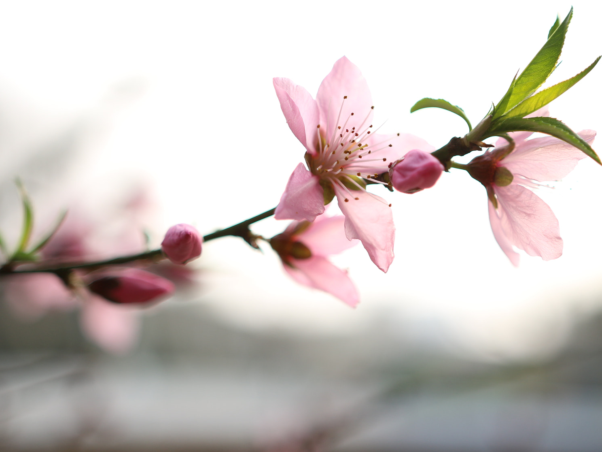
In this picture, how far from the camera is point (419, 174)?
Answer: 10.1 cm
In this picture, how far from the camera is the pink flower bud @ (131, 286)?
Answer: 12.5 cm
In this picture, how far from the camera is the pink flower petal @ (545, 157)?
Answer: 11.9 cm
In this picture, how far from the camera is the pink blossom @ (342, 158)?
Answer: 12.8 cm
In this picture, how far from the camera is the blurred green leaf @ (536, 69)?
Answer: 10.9 cm
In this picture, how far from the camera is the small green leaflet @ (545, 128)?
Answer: 10.1 cm
